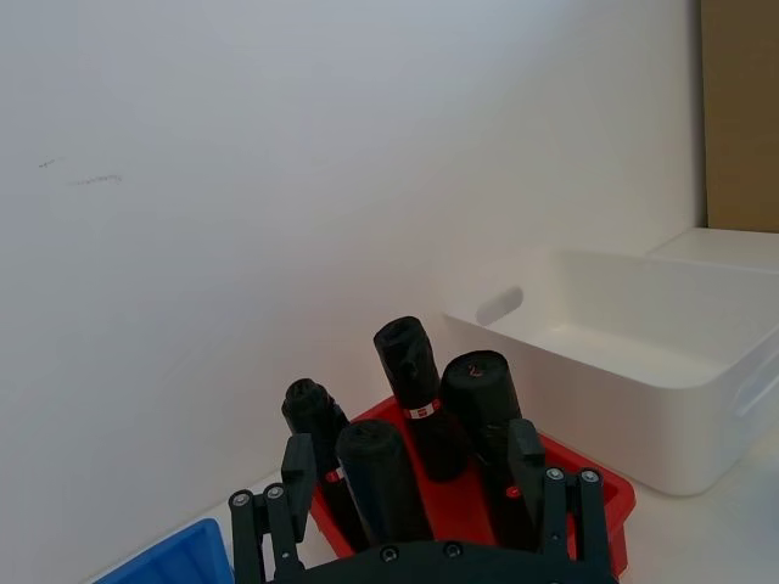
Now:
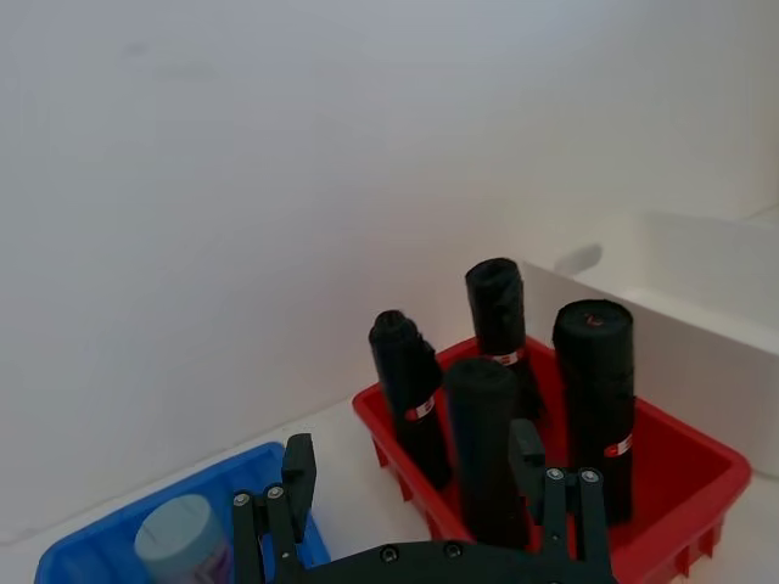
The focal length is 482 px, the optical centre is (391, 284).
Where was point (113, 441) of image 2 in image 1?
[49, 538]
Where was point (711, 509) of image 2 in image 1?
hidden
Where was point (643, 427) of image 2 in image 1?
[549, 463]
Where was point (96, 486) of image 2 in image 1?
out of view
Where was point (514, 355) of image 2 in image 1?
[430, 407]
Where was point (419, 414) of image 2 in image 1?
[339, 475]
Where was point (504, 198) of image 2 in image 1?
[422, 255]
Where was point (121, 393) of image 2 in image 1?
[54, 488]
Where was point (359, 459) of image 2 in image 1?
hidden
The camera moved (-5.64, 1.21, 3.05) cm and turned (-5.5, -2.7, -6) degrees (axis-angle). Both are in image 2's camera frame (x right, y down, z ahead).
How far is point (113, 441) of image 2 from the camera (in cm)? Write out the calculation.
Same point in image 1: (49, 538)
Lens distortion: small
Without the rotation = (49, 538) rotated by (5.5, 2.7, 6) degrees = (74, 442)
Disparity in x = 74 - 113 = -39 px
Pixels from centre = 74 - 391 = -317 px
Depth = (focal length × move right - pixels from centre × move ahead) / disparity = (482 × (-5.64) - (-317) × 3.05) / (-39) = (-2718.48 - (-966.85)) / (-39) = -1751.63 / (-39) = 44.9 cm
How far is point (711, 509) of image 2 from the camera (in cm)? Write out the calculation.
Same point in image 1: hidden, so can't triangulate
Depth ≈ 26.8 cm
